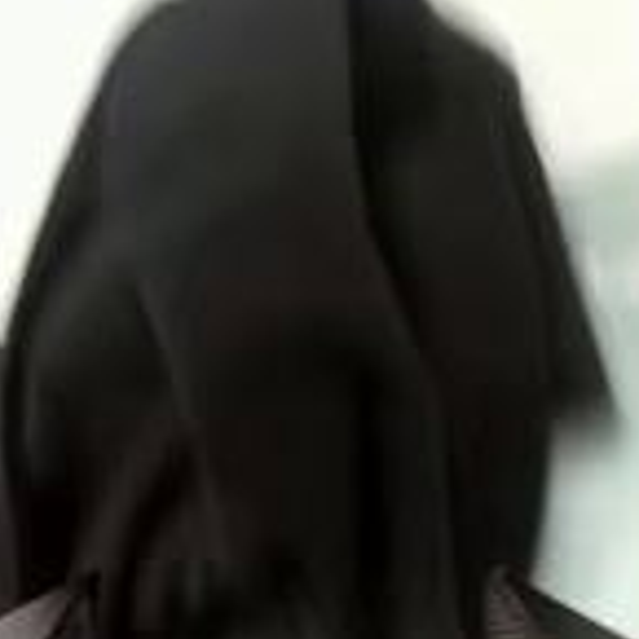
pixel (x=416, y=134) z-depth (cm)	19.3
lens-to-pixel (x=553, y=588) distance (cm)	21.8
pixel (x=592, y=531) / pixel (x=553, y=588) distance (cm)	1.8
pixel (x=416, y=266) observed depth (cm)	19.3
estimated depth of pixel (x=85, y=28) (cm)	26.3
